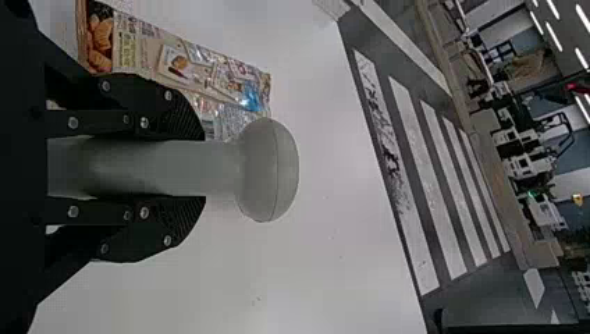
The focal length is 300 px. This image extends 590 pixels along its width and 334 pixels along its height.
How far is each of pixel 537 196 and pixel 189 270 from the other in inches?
373.77

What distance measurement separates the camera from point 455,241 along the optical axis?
10.518 feet

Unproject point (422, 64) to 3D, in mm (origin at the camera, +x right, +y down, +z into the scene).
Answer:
(2067, -1706, 5077)

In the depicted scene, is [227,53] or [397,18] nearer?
[227,53]

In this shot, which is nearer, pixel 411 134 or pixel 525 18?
pixel 411 134

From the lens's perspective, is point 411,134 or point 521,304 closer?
point 411,134

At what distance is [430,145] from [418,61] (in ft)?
6.115

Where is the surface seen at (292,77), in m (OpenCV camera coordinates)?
(-0.012, -0.154, 0.526)

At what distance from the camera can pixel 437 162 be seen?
12.273ft

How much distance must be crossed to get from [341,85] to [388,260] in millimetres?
369

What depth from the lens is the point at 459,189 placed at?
160.31 inches

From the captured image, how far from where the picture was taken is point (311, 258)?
1.321 feet

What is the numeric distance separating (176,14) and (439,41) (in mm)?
7322

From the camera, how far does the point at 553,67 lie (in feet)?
39.102

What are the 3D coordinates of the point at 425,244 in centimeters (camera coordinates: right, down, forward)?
(108.5, 68.1, 260.9)

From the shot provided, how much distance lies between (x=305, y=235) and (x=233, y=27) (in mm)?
327

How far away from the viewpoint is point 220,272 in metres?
0.301

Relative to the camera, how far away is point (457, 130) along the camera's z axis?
537.7 cm

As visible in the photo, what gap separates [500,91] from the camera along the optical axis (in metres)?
8.028

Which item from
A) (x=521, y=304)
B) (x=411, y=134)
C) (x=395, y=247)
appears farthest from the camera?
(x=521, y=304)

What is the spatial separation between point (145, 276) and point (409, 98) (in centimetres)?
398.7

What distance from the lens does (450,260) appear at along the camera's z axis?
9.509 feet

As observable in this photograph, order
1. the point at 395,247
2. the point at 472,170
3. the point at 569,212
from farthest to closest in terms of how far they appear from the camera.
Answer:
the point at 569,212
the point at 472,170
the point at 395,247
